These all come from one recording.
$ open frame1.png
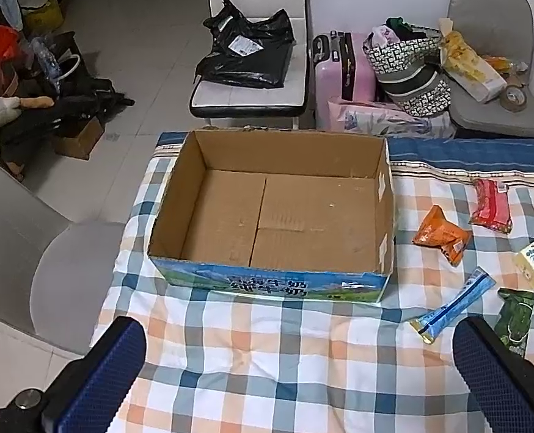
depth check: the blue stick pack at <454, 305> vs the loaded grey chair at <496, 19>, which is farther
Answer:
the loaded grey chair
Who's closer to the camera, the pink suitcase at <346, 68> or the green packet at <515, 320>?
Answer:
the green packet
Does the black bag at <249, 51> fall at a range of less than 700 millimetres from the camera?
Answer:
no
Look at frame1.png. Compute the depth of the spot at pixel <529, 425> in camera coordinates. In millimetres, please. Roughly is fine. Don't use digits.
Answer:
sixty millimetres
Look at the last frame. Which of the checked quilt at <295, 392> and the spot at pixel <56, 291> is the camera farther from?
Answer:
the spot at pixel <56, 291>
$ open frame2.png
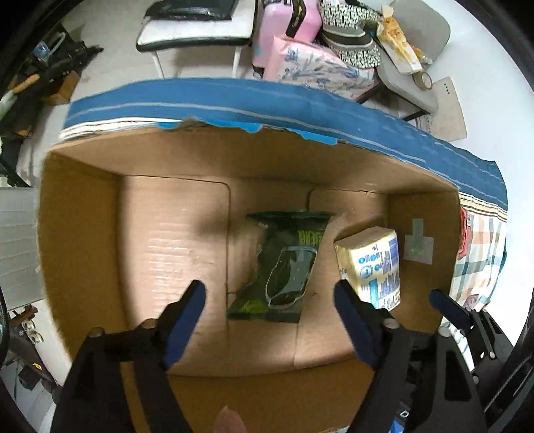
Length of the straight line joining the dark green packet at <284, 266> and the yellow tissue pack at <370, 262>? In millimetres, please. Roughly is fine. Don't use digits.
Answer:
eighty-six millimetres
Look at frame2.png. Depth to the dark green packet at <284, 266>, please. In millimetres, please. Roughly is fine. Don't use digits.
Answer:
one hundred fifty-seven millimetres
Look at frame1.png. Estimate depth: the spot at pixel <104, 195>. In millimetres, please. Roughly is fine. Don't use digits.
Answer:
one thousand six hundred seventy-nine millimetres
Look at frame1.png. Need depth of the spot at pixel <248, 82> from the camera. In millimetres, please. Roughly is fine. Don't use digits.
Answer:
one thousand three hundred five millimetres
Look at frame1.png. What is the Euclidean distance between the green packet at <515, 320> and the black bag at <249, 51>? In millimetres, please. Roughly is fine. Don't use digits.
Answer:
one thousand two hundred fifty-three millimetres
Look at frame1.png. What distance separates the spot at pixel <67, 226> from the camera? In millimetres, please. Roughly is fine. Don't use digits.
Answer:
one thousand sixty-six millimetres
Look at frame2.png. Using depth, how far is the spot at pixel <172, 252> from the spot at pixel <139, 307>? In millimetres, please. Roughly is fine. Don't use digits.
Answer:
seventy-seven millimetres
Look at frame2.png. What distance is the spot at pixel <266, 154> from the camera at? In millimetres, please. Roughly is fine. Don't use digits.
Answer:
one hundred nineteen millimetres
